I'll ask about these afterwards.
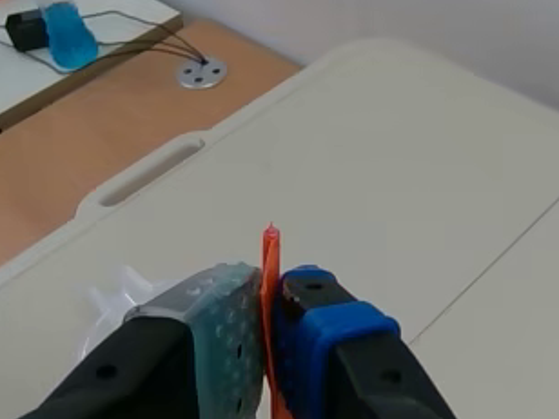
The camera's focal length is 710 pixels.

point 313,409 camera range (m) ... 0.10
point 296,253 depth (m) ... 0.52
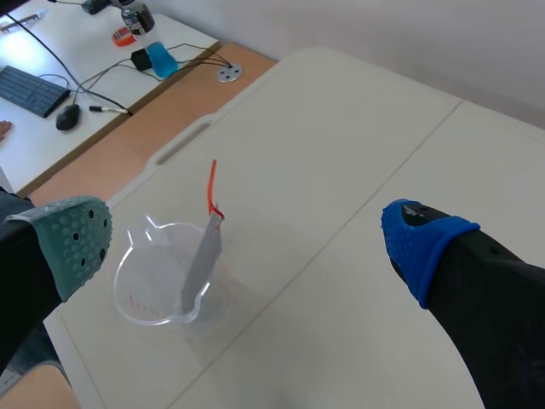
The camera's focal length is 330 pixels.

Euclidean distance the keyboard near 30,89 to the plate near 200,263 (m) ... 1.15
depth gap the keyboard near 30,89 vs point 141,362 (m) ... 0.72
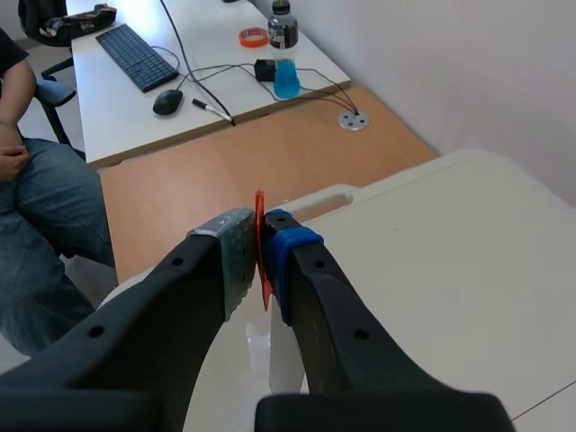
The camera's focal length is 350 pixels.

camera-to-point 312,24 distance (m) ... 1.07
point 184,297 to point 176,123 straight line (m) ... 0.86
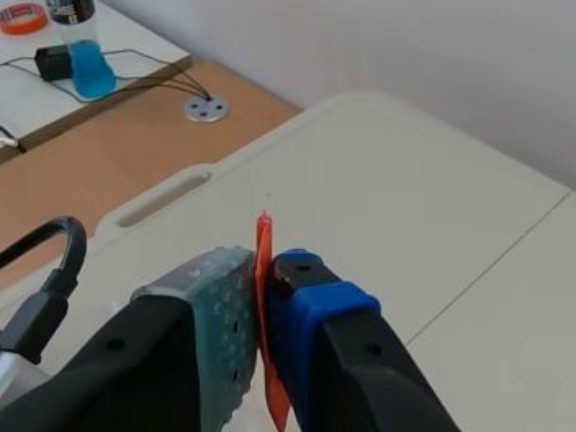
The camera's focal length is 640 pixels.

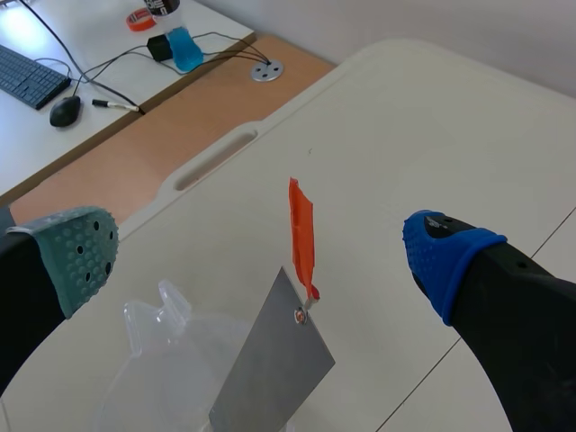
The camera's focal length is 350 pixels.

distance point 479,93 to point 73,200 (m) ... 0.69
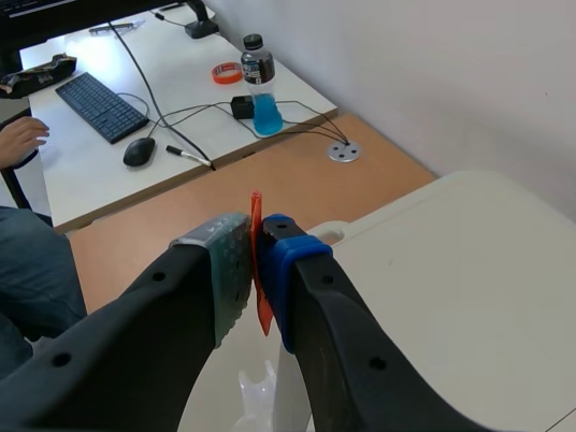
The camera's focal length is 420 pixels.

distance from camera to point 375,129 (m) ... 0.97
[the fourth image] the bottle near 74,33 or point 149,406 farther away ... bottle near 74,33
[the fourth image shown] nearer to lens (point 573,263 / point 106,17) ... point 573,263
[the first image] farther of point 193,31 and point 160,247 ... point 193,31
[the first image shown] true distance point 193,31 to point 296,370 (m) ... 1.10
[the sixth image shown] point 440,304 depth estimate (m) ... 0.41
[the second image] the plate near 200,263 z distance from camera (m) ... 0.26
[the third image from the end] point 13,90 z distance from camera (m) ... 1.13
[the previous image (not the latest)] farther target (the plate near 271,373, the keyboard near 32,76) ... keyboard
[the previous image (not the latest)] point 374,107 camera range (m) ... 0.36
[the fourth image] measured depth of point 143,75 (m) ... 1.14
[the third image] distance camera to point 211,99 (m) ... 0.91
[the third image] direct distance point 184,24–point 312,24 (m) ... 0.44
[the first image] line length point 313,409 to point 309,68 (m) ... 0.59
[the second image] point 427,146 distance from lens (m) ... 0.39
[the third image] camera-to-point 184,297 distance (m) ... 0.08
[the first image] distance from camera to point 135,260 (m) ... 0.53
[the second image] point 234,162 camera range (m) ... 0.44
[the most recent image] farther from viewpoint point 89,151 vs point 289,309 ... point 89,151
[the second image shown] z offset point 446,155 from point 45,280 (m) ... 0.29
